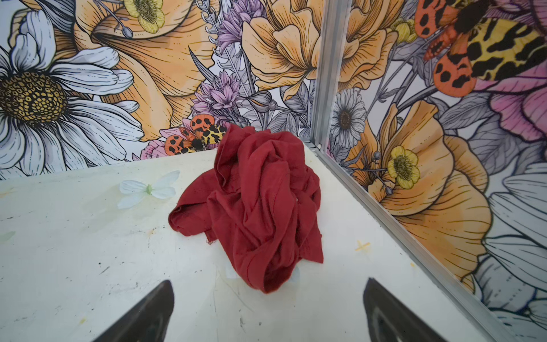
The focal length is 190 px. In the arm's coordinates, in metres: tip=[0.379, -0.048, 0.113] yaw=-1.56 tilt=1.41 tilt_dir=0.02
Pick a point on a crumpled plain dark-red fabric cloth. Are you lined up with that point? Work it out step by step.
Crumpled plain dark-red fabric cloth: pixel (260, 207)
Spot straight below the gripper: below the image
Offset right in the image ≈ -0.007 m
Offset up in the image ≈ 0.101 m
Image right, in the arm's axes = (cos(yaw), sin(yaw)) = (cos(-1.56), sin(-1.56)) = (0.011, -1.000)
Image up, in the arm's axes = (-sin(yaw), cos(yaw)) = (1.000, 0.011)
Move = offset right * image right + offset up * image up = -0.007 * (0.011, -1.000) + 0.101 * (1.000, 0.011) = (0.101, 0.008) m
Goal = tip + move = (0.379, -0.048) + (0.101, 0.008) = (0.480, -0.040) m
Distance to move = sqrt(0.101^2 + 0.008^2) = 0.101 m
Lined up (within 0.02 m)? 0.101 >= 0.02, so no
